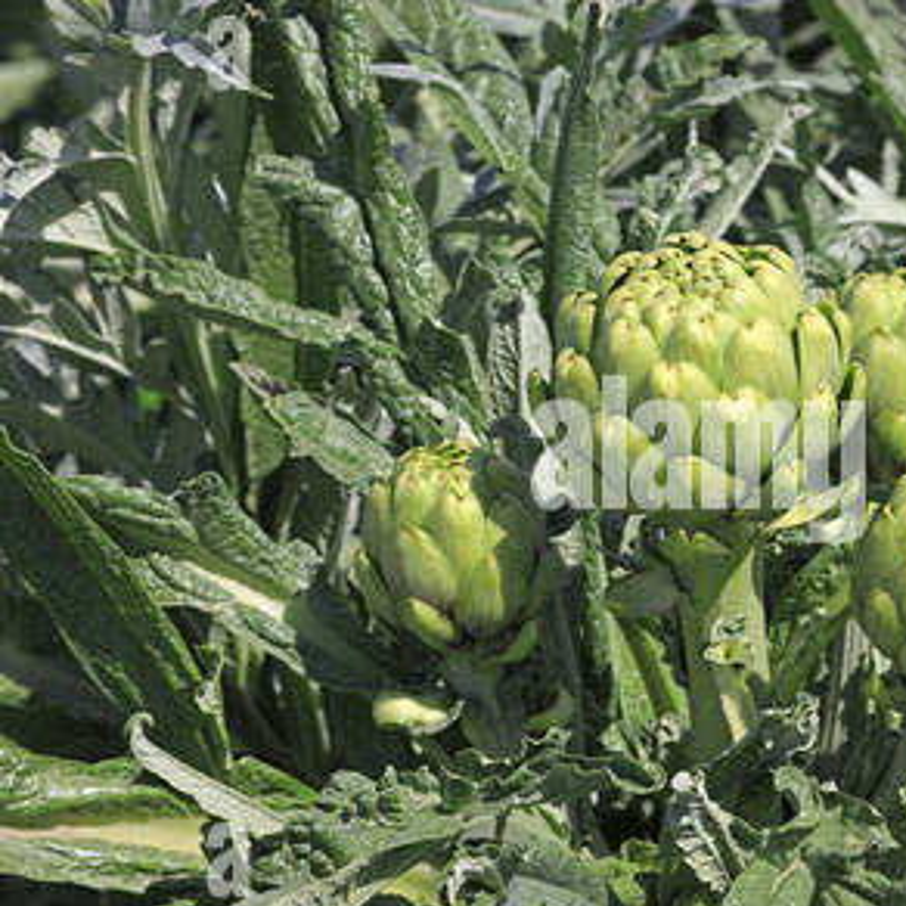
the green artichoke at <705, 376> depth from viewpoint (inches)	38
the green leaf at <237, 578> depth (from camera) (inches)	45
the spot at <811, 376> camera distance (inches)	39
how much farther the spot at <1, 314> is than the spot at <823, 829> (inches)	11
